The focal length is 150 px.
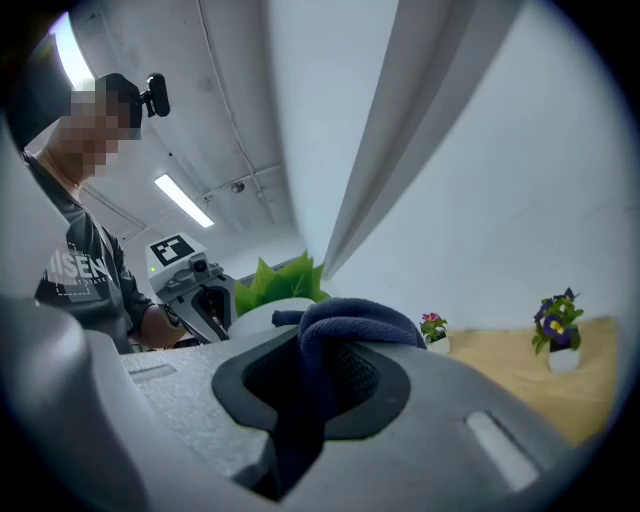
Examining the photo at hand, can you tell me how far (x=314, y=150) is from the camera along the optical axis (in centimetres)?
77.8

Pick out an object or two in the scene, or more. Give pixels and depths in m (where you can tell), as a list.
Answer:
- navy cloth [350,321]: 0.078 m
- ceiling strip light [182,201]: 1.589 m
- potted plant [285,281]

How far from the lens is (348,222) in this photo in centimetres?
99.8

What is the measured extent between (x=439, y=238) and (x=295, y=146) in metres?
1.215

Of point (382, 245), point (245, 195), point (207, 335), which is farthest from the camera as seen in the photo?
point (245, 195)

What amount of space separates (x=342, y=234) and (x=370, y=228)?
33.3cm

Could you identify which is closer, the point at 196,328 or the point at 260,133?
the point at 196,328

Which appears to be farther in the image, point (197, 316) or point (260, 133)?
point (260, 133)

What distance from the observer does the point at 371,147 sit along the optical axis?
442mm

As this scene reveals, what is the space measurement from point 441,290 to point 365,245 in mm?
566

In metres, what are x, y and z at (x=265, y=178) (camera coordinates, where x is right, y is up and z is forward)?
(-0.847, 1.210, 2.237)

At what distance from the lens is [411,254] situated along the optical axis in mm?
608

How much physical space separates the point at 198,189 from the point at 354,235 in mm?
2417

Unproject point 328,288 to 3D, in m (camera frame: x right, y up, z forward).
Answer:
(0.213, -0.703, 2.932)

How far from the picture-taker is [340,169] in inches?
23.71

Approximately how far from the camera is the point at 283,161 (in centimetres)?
184.8

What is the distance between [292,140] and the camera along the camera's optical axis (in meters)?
1.093

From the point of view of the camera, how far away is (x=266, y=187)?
2415 millimetres
